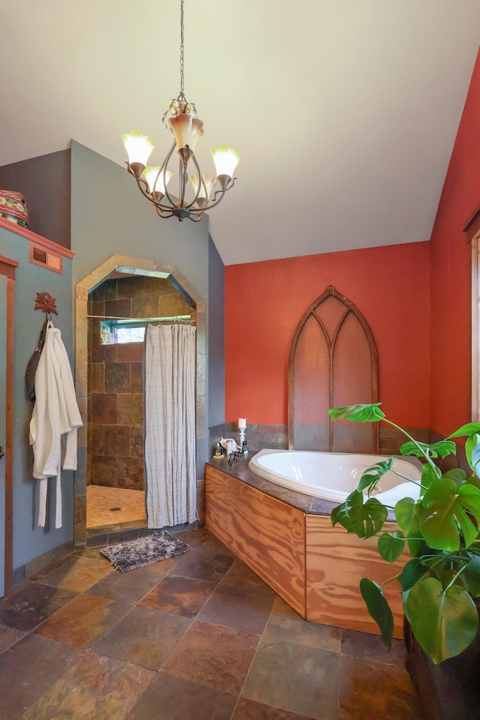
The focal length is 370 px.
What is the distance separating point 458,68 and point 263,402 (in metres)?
2.76

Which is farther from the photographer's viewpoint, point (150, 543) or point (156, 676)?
point (150, 543)

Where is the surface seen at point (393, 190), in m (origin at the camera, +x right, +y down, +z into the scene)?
(1.20, -1.32, 2.89)

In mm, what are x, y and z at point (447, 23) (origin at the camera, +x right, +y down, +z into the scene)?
(1059, -1718, 1893)

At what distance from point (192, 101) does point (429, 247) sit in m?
2.22

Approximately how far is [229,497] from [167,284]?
246cm

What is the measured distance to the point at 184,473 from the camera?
121 inches

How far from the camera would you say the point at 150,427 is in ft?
9.95

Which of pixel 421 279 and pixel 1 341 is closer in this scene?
pixel 1 341

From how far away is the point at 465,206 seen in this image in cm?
223

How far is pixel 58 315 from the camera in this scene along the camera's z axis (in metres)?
2.62

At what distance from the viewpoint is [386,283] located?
3.33 m

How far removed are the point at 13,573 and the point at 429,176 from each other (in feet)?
12.7

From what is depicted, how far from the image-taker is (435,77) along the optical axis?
213 cm

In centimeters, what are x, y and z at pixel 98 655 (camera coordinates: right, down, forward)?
(-65, 136, 169)

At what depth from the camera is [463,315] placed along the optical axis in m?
2.24

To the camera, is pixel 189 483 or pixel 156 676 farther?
pixel 189 483

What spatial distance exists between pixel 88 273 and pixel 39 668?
91.5 inches

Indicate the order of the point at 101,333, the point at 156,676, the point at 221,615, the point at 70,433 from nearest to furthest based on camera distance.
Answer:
the point at 156,676, the point at 221,615, the point at 70,433, the point at 101,333

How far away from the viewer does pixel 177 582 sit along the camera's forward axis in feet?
7.51

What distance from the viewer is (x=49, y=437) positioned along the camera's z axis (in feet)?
7.80

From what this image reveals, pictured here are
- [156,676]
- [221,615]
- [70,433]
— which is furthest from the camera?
[70,433]

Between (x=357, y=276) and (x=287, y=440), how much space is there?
1.68 meters
